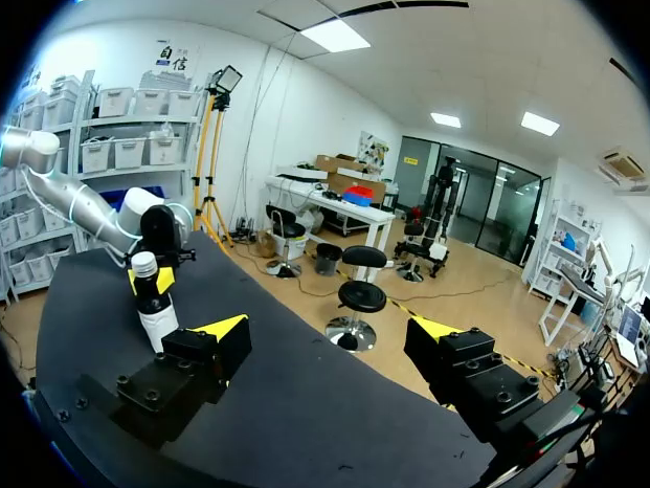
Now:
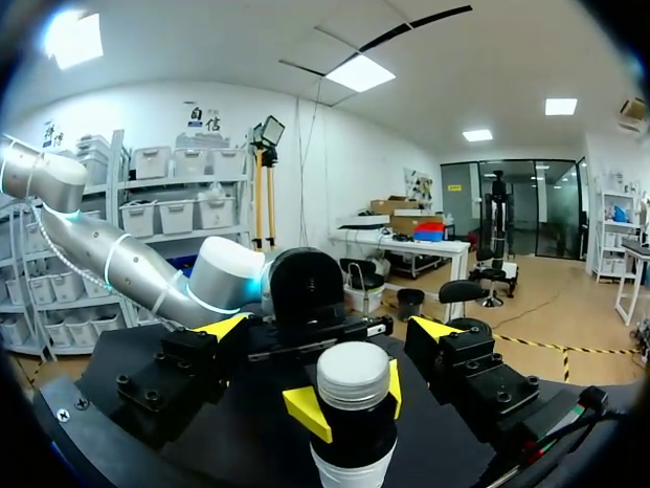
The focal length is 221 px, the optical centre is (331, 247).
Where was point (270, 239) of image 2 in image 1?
[209, 178]
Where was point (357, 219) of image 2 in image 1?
[295, 170]
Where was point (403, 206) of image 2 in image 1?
[348, 166]
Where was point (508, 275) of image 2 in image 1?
[433, 256]
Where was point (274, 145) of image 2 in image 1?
[229, 91]
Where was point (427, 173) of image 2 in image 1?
[385, 140]
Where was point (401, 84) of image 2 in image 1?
[375, 54]
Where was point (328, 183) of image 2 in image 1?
[277, 132]
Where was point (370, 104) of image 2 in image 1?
[340, 64]
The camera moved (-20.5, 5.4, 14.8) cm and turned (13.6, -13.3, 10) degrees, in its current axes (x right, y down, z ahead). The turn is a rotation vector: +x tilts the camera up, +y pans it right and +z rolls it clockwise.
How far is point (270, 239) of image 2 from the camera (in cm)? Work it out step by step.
Same point in image 1: (209, 178)
Lens distortion: too large to triangulate
Depth ≈ 187.4 cm
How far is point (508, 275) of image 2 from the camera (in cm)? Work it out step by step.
Same point in image 1: (433, 256)
Lens distortion: too large to triangulate
Depth ≈ 198.0 cm
